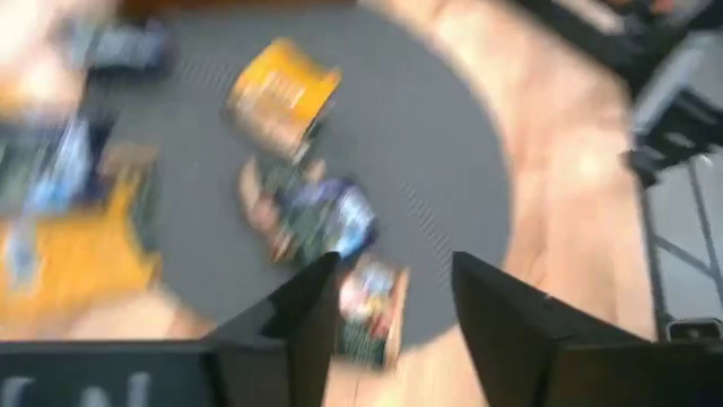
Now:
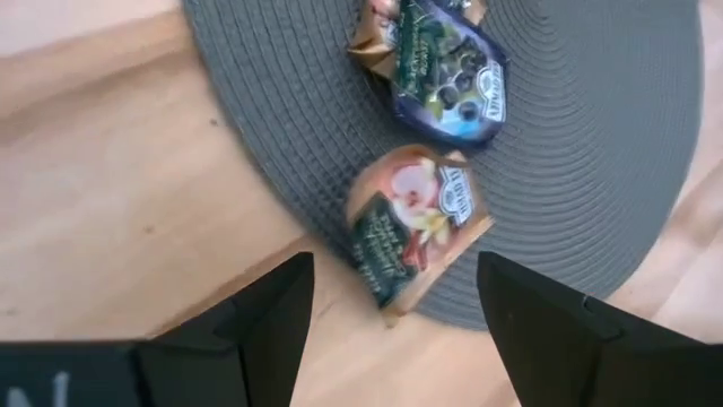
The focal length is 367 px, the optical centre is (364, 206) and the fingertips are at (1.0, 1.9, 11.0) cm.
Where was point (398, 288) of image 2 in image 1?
[385, 352]
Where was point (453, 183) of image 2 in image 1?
[370, 276]
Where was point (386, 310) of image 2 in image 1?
[387, 367]
